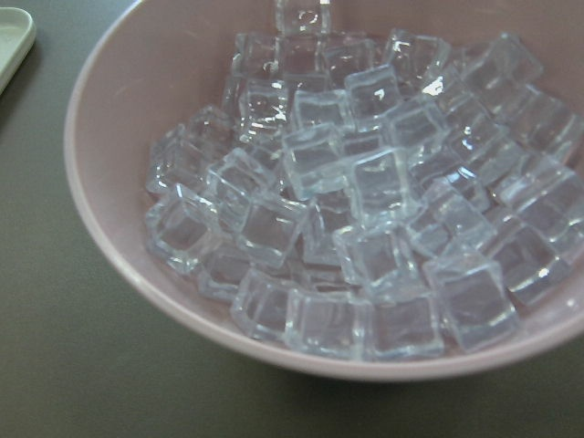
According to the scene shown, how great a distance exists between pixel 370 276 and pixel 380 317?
0.02 m

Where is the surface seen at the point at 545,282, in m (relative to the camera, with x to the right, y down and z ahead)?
(0.092, 0.022, 0.154)

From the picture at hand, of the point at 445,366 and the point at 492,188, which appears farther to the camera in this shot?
the point at 492,188

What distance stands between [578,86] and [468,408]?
145mm

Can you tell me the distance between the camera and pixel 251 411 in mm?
178

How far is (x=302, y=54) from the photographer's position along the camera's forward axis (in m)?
0.22

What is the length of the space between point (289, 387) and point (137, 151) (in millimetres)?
121

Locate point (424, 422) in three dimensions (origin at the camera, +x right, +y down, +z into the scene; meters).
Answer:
(0.053, 0.080, 0.169)

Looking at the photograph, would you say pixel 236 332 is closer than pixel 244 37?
Yes

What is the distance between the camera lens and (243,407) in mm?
180

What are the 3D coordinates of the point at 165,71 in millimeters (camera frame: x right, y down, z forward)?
(-59, -70, 199)

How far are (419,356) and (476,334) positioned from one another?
21mm

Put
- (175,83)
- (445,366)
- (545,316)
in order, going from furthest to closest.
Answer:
(175,83), (545,316), (445,366)

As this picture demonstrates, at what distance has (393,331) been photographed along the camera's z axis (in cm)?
14.4

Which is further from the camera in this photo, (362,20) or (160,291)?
(362,20)

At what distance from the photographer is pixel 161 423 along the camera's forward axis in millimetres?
181

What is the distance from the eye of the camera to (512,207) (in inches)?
6.79

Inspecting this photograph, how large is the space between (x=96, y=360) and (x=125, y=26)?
5.96 inches

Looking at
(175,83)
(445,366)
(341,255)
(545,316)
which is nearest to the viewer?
(445,366)

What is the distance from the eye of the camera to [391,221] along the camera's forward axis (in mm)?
173

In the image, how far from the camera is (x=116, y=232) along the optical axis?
14.6 cm

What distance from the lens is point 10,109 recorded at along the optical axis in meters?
0.29

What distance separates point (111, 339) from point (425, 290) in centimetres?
14.6
